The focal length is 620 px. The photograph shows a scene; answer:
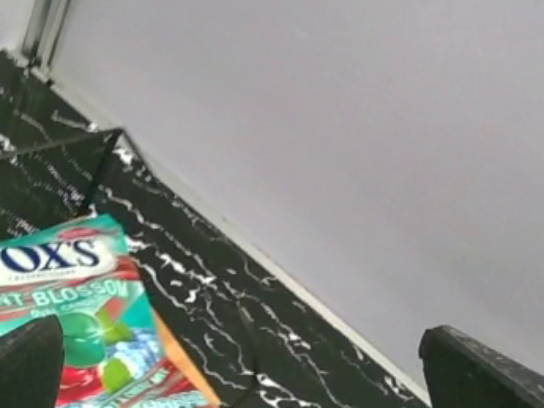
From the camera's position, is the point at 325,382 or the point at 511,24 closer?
the point at 511,24

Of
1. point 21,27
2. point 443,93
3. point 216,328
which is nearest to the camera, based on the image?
point 443,93

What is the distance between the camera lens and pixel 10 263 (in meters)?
0.318

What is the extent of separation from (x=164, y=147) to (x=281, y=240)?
0.581 ft

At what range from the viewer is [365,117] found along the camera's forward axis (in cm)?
60.2

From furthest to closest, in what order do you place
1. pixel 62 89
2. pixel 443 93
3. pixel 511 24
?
1. pixel 62 89
2. pixel 443 93
3. pixel 511 24

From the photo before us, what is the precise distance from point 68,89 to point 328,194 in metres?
0.345

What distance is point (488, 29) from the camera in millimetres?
517

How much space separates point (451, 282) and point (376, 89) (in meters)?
0.223

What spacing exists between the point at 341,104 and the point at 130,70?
251 mm

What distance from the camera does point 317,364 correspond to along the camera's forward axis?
634 mm

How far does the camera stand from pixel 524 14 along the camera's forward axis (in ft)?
1.642

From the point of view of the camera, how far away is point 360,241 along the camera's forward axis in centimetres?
67.6

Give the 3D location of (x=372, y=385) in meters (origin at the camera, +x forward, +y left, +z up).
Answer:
(0.655, -0.109, -0.197)

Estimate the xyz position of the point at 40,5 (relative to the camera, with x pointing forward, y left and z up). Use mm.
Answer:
(683, 255, 217)

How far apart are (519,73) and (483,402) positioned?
0.467 meters

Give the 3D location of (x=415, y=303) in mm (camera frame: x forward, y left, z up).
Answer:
(686, -160, -112)

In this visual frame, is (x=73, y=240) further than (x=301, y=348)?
No

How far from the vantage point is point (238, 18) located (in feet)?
2.001

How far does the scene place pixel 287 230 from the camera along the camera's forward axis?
2.337 feet

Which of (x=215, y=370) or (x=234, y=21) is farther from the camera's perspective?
(x=234, y=21)

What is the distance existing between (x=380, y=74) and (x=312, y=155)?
114 millimetres

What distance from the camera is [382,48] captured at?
0.563m
